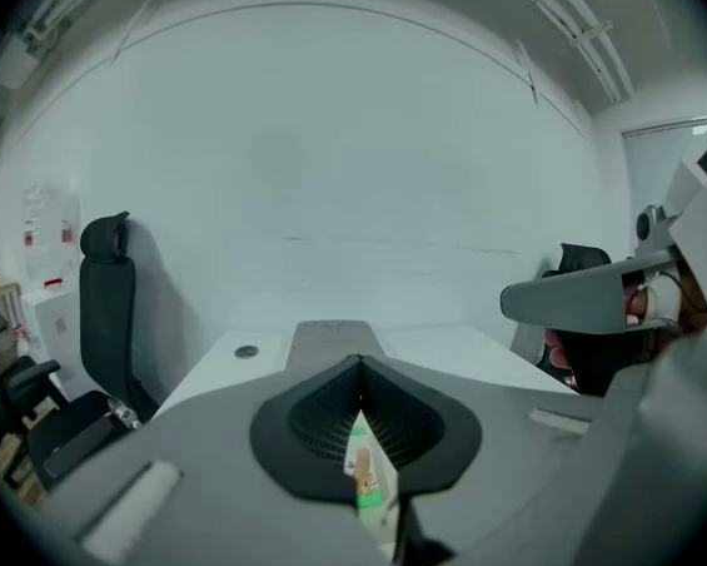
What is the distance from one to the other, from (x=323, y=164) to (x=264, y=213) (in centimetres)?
23.6

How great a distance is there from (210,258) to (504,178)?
1198mm

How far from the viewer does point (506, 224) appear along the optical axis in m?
0.663

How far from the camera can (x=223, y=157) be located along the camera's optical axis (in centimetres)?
45.5

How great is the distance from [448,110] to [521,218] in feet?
1.932

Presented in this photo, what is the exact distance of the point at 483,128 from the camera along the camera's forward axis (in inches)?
21.73

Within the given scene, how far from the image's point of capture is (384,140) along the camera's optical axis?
1.712 ft

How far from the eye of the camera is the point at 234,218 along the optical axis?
51.0 cm

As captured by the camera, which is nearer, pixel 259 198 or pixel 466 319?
pixel 259 198

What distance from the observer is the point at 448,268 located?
0.656m

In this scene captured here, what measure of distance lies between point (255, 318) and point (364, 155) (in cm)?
64.3

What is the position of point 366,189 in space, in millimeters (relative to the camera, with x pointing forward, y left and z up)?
(553, -38, 296)

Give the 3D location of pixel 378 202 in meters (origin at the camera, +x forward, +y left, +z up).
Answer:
(0.568, -0.080, 0.260)

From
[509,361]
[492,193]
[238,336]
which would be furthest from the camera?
[492,193]

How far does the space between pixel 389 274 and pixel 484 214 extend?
1.569 feet

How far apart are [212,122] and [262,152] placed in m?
0.236

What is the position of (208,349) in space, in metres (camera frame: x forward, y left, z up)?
(0.590, 0.534, -0.256)

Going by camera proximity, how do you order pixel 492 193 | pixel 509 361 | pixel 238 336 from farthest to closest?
1. pixel 492 193
2. pixel 238 336
3. pixel 509 361

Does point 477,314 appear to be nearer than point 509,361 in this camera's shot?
No

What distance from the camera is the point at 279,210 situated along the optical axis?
0.528 m

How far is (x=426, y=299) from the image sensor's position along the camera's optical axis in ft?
2.190

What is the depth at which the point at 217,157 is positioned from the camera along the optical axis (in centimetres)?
45.1

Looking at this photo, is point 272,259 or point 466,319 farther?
point 466,319
